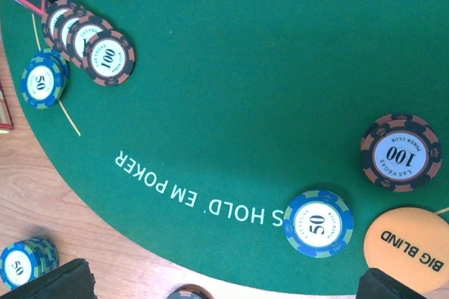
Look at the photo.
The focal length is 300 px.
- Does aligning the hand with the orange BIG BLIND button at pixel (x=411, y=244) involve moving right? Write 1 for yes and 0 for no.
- 1
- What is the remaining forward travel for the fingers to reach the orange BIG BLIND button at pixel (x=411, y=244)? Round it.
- 6 centimeters.
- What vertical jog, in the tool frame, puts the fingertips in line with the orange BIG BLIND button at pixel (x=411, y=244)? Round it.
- Down: 4 centimeters.
